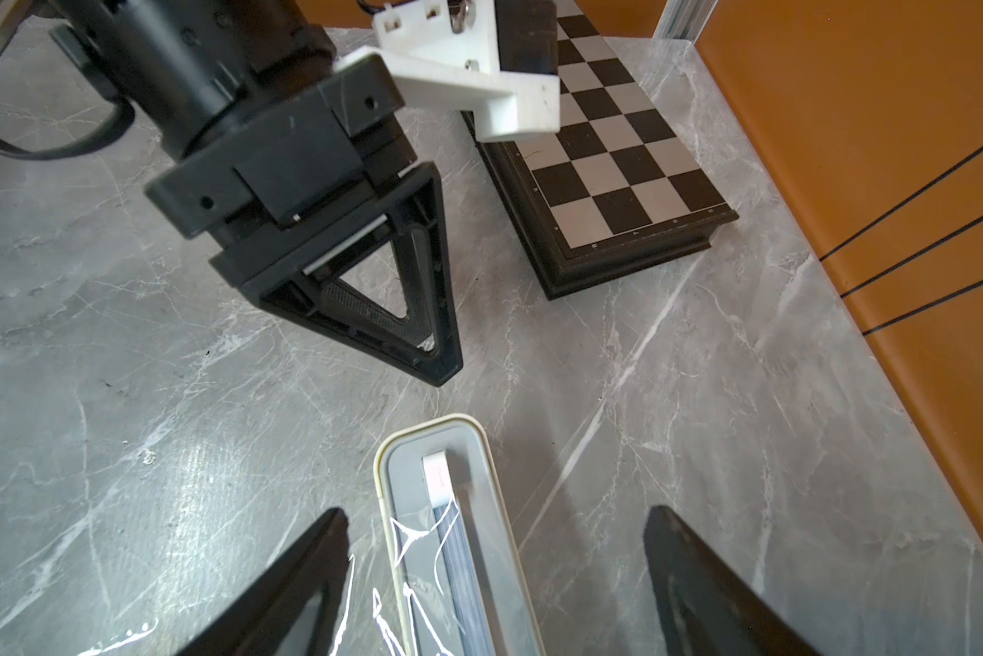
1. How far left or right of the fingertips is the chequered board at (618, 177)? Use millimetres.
Just about 95 millimetres to the right.
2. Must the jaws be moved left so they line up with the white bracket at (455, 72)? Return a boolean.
true
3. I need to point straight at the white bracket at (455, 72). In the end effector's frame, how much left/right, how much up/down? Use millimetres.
It's 17 millimetres to the left and 100 millimetres up.
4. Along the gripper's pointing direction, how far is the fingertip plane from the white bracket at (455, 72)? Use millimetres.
95 millimetres from the fingertips.
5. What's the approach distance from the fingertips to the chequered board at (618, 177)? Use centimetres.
Still 25.6 centimetres.
